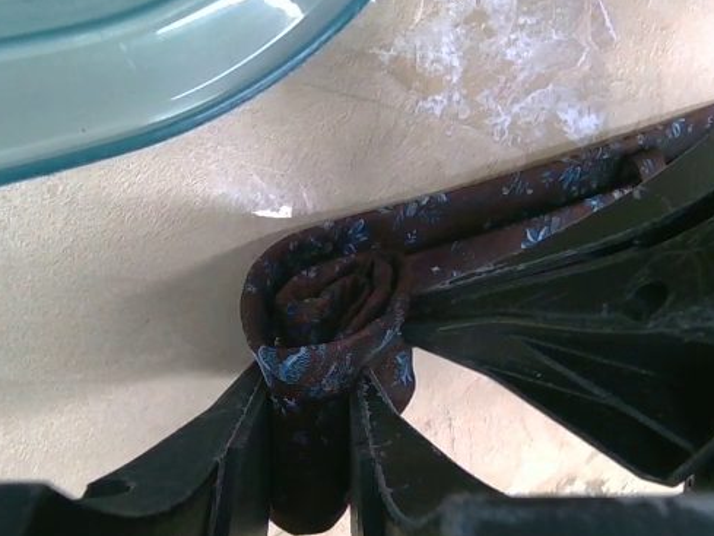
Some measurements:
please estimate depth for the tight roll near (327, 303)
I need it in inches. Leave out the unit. 5.5
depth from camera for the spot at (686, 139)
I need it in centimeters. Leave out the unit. 23.7
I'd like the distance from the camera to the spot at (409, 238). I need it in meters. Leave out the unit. 0.188
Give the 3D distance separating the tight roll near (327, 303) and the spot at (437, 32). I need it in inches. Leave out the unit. 3.8
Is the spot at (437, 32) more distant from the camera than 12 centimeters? yes
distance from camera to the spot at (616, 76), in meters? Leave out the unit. 0.221
